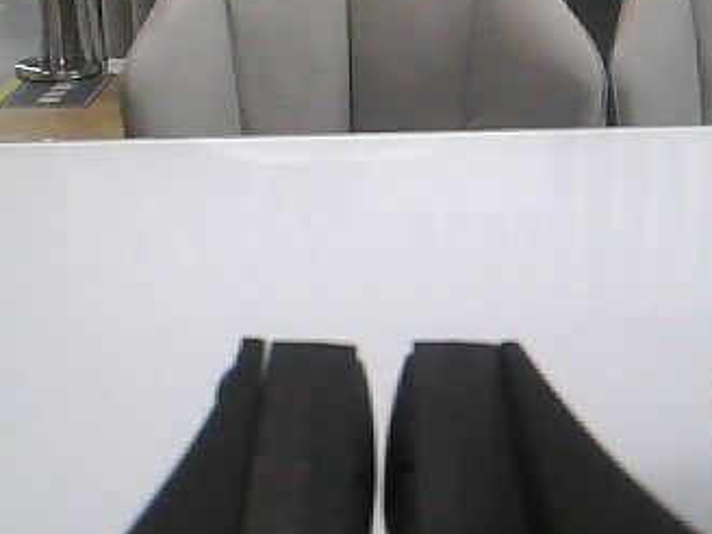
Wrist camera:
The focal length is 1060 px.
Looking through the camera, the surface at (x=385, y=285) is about 61.7 cm away.
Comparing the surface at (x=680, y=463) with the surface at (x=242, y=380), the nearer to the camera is the surface at (x=242, y=380).
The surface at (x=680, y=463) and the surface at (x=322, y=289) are 23.3 cm apart.
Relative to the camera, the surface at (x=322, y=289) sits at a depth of 61.5 cm.
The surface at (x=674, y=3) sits 110.7 cm from the camera.
